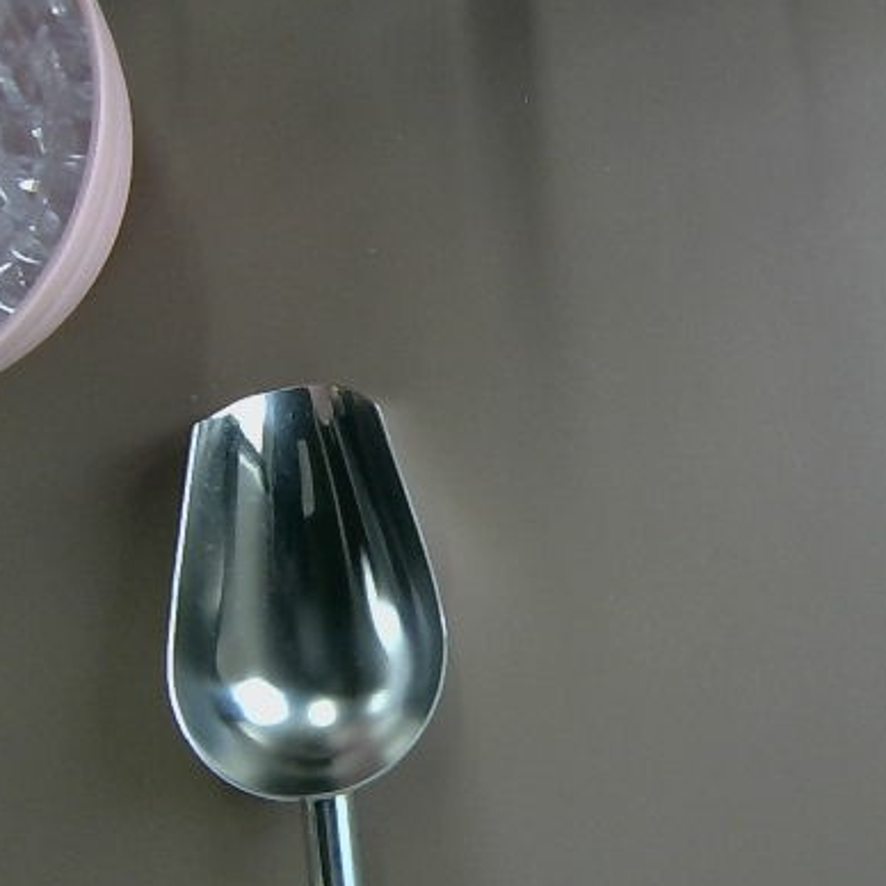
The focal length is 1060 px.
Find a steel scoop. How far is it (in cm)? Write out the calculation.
Location: (304, 654)
Edge pixels: (168, 666), (436, 693)
Apparent size = √((436 − 168)² + (693 − 666)²) = 269 px
Real size ≈ 9.3 cm
Distance from the camera = focal length × real size / apparent size = 1060 × 9.3 / 269 = 36.6 cm
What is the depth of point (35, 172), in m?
0.354
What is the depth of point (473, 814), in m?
0.397
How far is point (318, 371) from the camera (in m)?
0.404
